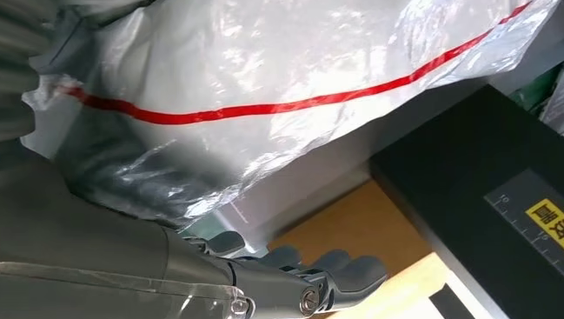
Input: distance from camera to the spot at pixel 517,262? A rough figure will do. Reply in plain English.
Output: Relative to the camera, the spot at pixel 517,262 sits at a depth of 29 centimetres.
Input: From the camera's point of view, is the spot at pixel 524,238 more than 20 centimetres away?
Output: yes
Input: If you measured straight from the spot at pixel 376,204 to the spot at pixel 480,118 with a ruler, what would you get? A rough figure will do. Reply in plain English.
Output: From the spot at pixel 376,204 to the spot at pixel 480,118 it is 14 centimetres.
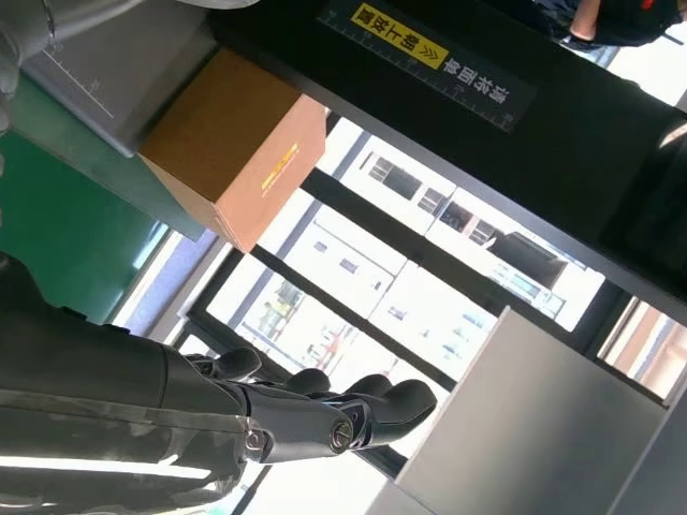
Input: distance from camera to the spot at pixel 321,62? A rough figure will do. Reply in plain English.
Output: Relative to the camera, the spot at pixel 321,62 sits at a depth of 44 centimetres.
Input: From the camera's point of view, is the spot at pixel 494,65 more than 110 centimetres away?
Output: no
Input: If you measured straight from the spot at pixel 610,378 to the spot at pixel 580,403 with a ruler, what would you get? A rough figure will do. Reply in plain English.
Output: From the spot at pixel 610,378 to the spot at pixel 580,403 it is 23 centimetres.
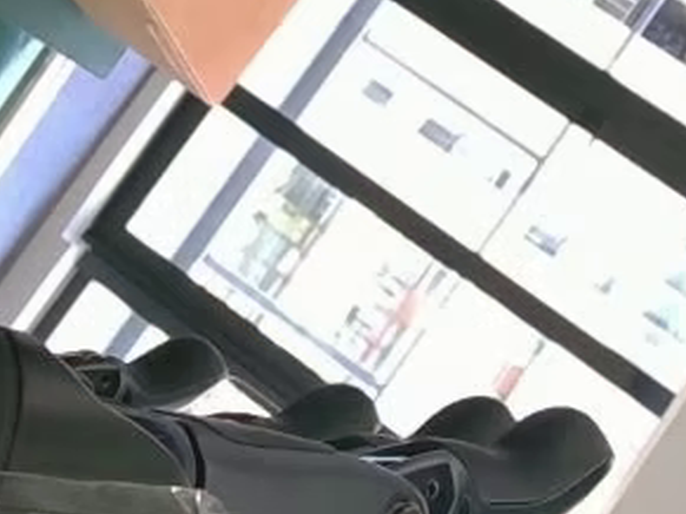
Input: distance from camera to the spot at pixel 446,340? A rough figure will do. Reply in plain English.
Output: Relative to the camera, the spot at pixel 446,340 sits at a depth of 295 centimetres.
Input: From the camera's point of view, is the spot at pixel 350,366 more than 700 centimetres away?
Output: no
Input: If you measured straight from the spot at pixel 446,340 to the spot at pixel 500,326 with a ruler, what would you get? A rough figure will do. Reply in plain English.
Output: From the spot at pixel 446,340 to the spot at pixel 500,326 it is 16 centimetres.
